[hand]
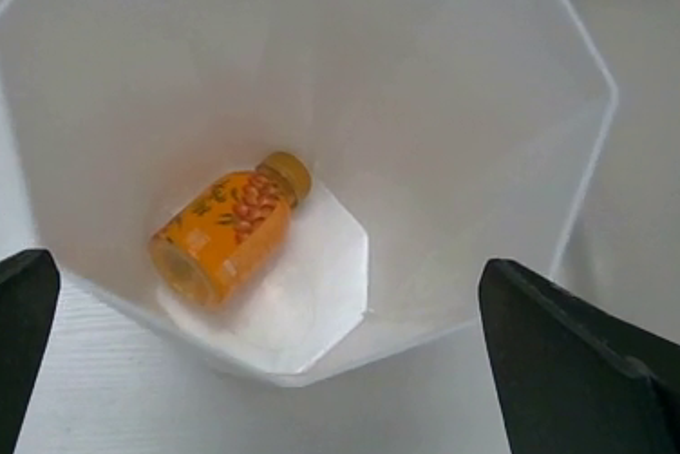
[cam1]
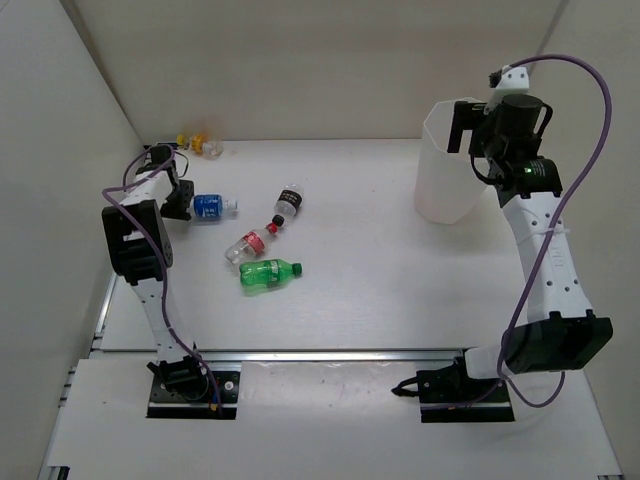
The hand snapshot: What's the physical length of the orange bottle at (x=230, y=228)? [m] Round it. Around 0.12 m
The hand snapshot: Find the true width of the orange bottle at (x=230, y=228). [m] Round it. Around 0.06 m
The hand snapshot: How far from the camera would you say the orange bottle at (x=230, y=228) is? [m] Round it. Around 0.44 m
